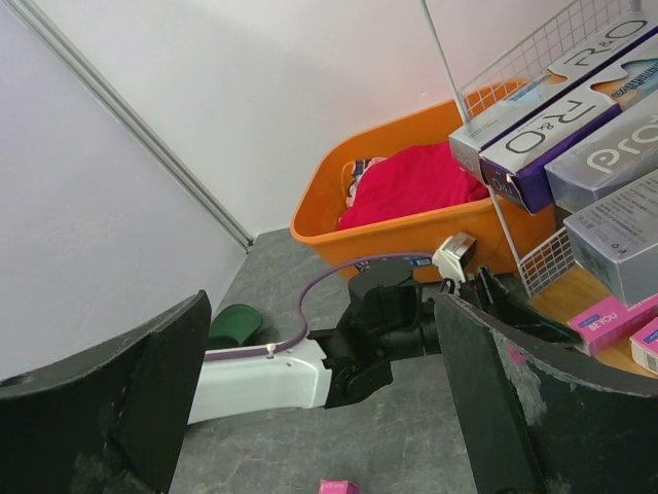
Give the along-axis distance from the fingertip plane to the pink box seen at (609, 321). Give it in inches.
The pink box seen at (609, 321): 4.8 inches.
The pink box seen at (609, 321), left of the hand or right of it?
Right for the pink box seen at (609, 321).
